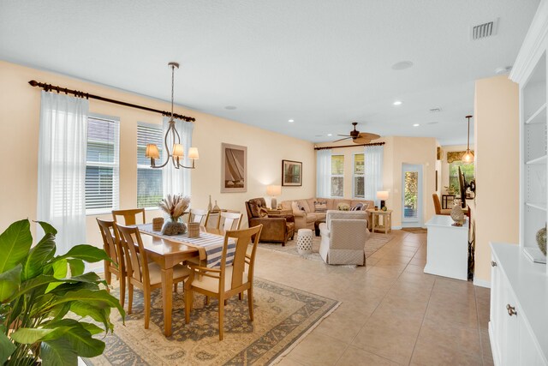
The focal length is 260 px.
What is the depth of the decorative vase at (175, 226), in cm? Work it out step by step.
Opposite edges: (161, 228), (186, 228)
Actual size ~ 29.5 cm
Size in pixels = 186 - 161 = 25 px
Distance from the camera = focal length * actual size / size in pixels = 260 * 29.5 / 25 = 306.8 cm
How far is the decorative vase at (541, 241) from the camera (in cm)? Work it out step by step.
Opposite edges: (544, 226), (544, 256)
Actual size ~ 20.5 cm
Size in pixels = 256 - 226 = 30 px
Distance from the camera = focal length * actual size / size in pixels = 260 * 20.5 / 30 = 177.7 cm
